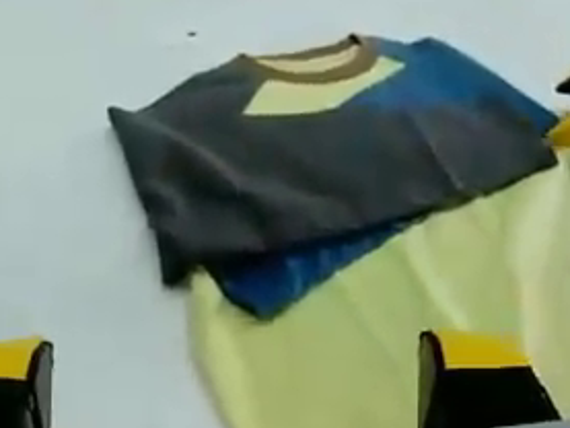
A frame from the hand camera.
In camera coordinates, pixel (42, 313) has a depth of 7.2 inches.
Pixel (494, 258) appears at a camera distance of 8.9 inches.
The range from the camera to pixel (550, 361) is 7.1 inches.
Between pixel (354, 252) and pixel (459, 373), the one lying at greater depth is pixel (354, 252).
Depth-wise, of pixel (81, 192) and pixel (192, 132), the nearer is pixel (81, 192).
